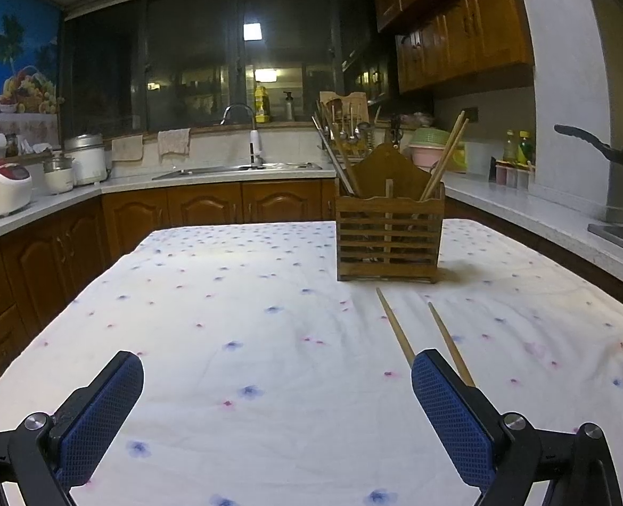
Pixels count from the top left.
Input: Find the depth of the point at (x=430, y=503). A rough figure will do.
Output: around 6 in
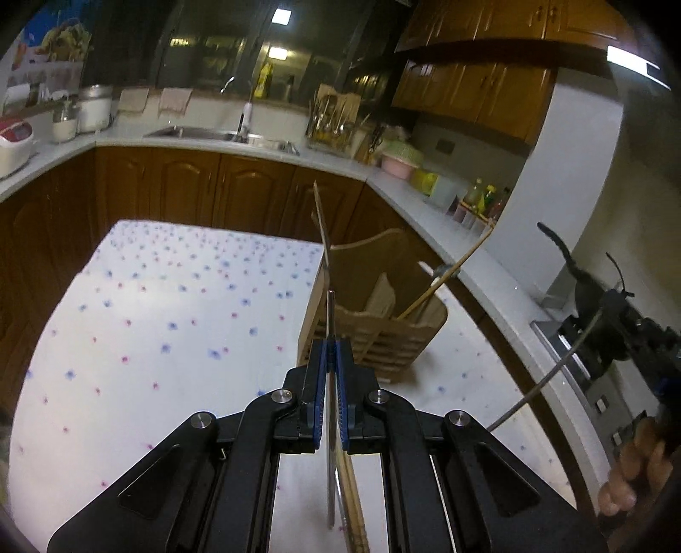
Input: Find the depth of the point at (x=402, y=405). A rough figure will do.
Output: around 3 in
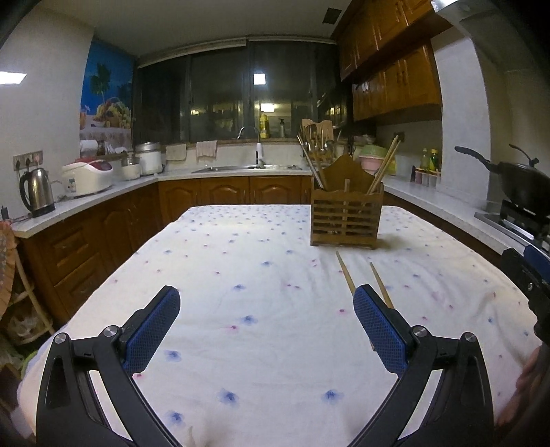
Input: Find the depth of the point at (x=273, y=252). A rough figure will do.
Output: around 16 in
